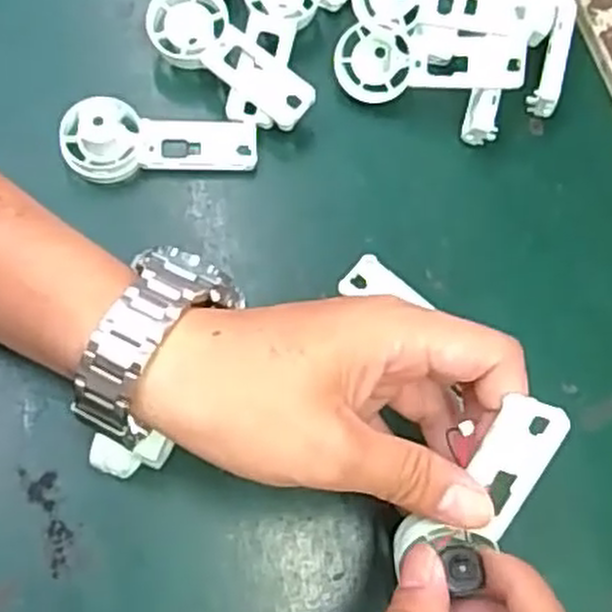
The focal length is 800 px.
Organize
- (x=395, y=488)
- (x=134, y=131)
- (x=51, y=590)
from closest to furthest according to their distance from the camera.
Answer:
(x=395, y=488) → (x=51, y=590) → (x=134, y=131)

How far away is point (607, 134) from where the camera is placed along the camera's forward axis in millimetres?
433

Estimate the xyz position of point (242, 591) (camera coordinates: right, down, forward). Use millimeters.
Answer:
(-27, 122, 339)

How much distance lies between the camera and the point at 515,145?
1.381 feet

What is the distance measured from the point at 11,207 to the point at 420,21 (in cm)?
23.5

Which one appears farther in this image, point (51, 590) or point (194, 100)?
point (194, 100)

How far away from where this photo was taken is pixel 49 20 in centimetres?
42.4

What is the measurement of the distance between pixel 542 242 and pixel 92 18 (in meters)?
0.264

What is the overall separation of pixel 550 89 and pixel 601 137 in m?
0.044

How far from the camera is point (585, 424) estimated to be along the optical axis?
373 millimetres

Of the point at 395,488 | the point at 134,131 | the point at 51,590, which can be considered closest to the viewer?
the point at 395,488

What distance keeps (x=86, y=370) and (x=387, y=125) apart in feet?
0.724

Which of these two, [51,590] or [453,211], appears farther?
[453,211]

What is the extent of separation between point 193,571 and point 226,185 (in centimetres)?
18.7

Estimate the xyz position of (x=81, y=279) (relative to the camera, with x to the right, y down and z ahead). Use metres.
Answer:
(-0.079, -0.009, 0.282)

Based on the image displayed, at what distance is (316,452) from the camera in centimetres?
25.9

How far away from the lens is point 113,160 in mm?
382

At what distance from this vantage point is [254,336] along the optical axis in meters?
0.271

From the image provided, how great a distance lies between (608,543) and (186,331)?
221mm

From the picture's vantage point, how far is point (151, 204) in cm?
40.2

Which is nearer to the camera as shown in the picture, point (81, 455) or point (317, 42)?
point (81, 455)

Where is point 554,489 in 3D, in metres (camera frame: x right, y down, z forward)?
(0.115, 0.085, 0.366)

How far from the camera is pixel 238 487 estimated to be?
35.4 cm
